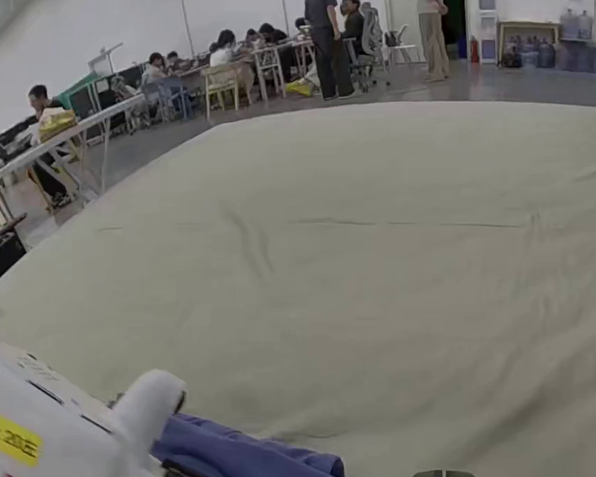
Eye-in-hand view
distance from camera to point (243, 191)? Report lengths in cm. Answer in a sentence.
Measured from the camera, point (243, 191) is 88.0 cm away.
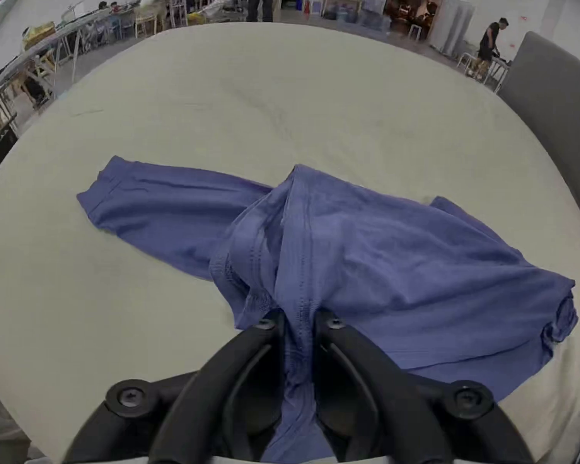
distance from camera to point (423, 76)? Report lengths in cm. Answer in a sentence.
Measured from the camera, point (423, 76) is 51.3 cm away.
